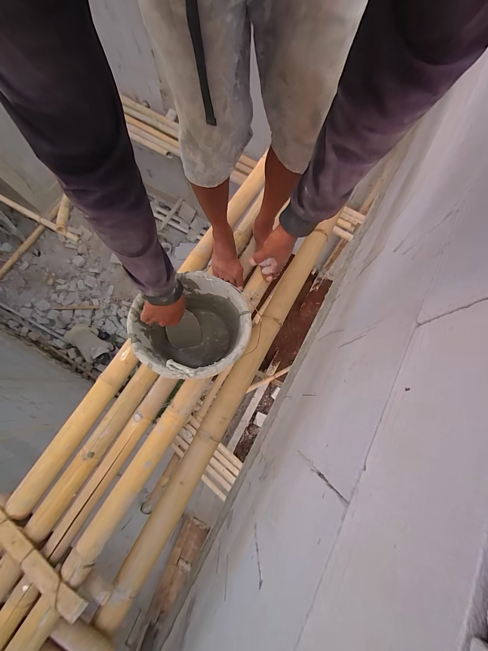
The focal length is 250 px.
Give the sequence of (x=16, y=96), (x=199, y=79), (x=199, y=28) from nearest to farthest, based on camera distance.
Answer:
(x=16, y=96)
(x=199, y=28)
(x=199, y=79)

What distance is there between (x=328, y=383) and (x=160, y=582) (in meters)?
1.751

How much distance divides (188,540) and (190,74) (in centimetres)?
276.3

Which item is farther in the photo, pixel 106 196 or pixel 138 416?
pixel 138 416

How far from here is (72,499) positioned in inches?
25.82

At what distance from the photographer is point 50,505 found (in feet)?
2.075

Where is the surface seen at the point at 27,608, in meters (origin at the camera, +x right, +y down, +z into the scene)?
(-0.519, 0.679, 0.596)

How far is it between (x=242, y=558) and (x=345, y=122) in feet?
3.135

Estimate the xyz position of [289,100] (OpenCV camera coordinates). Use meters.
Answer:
(0.080, -0.393, 0.434)

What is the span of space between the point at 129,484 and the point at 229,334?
48.3 cm

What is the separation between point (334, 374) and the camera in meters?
0.729

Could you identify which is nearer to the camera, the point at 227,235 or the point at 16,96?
the point at 16,96

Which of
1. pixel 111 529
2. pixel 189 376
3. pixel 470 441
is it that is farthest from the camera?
pixel 111 529

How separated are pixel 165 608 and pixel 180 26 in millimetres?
2244

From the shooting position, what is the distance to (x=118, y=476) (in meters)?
0.677

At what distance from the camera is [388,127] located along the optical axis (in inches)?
11.21

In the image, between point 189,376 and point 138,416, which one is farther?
point 138,416

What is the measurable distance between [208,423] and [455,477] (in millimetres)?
671

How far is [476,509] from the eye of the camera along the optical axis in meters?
0.211

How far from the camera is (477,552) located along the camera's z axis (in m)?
0.195

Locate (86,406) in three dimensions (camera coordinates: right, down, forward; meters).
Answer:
(-0.444, 0.229, 0.700)

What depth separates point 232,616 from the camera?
1.791 ft

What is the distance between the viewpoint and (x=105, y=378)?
2.390ft
